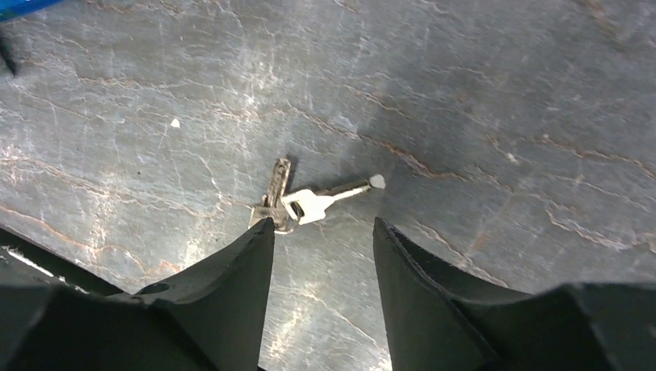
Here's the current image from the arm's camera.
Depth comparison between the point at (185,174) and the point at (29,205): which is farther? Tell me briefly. The more distant is the point at (29,205).
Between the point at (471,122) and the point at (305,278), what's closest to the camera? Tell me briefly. The point at (471,122) is the nearer one.
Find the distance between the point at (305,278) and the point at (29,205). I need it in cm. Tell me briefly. Estimated: 17.0cm.
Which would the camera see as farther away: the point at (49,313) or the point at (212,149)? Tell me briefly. The point at (212,149).
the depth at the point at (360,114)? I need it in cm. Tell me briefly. About 13.9cm.
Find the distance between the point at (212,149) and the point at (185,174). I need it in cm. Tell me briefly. Roughly 2.2cm.
